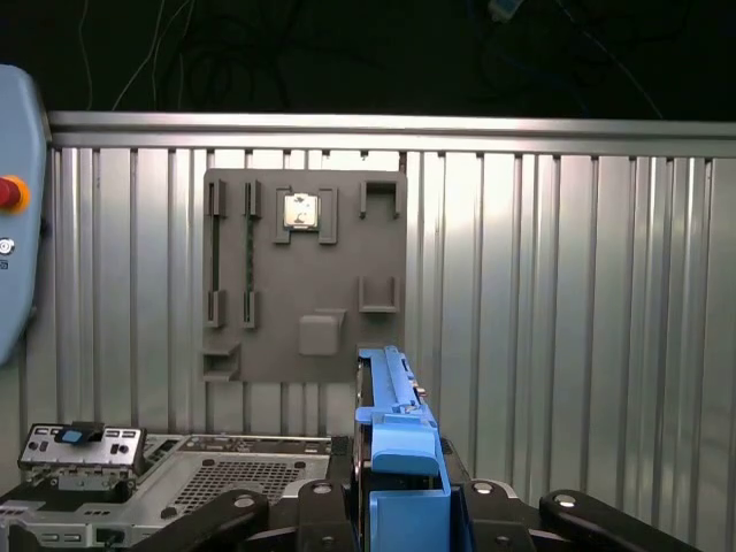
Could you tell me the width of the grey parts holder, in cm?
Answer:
approx. 21 cm
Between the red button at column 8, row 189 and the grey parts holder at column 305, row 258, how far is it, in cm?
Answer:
approx. 28 cm
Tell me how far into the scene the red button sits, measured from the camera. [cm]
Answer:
approx. 42 cm
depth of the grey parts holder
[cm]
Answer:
approx. 47 cm
